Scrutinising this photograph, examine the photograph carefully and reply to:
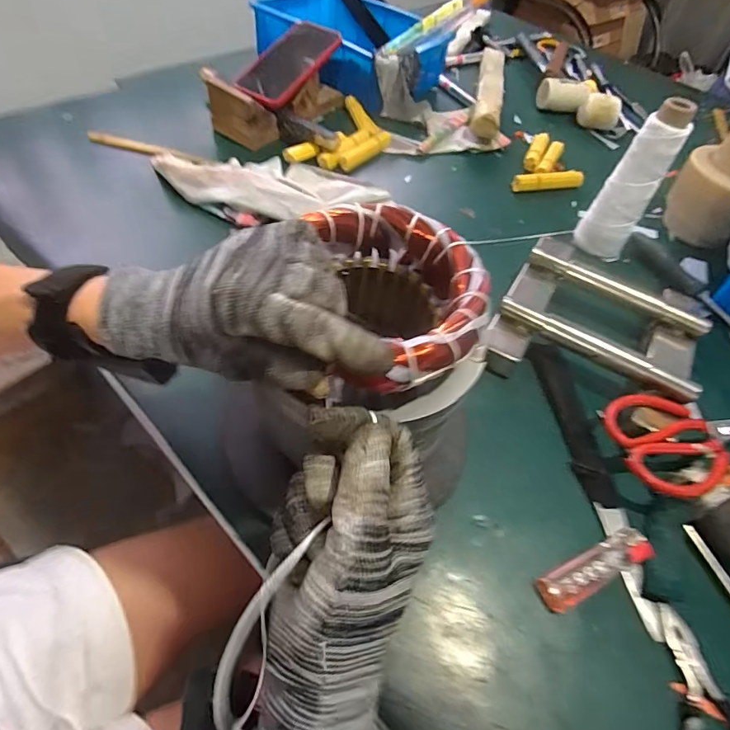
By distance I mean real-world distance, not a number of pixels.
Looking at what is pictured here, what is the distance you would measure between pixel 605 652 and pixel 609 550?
0.063 metres

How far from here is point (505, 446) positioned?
1.305 feet

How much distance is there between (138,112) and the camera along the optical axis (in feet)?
2.216

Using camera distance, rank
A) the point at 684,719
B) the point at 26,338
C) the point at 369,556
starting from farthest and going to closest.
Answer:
the point at 684,719 > the point at 26,338 > the point at 369,556

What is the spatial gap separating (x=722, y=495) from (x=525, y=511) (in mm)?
146

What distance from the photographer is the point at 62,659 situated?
40.2 cm

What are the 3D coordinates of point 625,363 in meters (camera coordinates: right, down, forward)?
(0.231, -0.002, 0.420)

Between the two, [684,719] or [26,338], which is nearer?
[26,338]

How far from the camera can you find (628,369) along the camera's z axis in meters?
0.421

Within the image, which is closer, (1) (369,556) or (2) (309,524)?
(1) (369,556)

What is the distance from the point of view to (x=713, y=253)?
22.52 inches

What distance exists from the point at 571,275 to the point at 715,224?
22.9 centimetres

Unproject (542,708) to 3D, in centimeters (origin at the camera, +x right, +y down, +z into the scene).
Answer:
(10.7, 20.7, 29.7)

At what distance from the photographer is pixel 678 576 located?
34.4cm

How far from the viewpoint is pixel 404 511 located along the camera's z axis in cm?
21.0

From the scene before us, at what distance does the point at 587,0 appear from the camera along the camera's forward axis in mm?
1404

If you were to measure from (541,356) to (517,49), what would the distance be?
773 mm

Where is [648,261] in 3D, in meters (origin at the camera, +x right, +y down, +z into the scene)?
(0.338, -0.124, 0.558)

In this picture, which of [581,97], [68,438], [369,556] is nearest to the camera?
[369,556]

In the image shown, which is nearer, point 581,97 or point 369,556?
point 369,556

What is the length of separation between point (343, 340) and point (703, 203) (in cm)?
57.8

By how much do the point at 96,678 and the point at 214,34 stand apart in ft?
5.771

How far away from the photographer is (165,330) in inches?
9.54
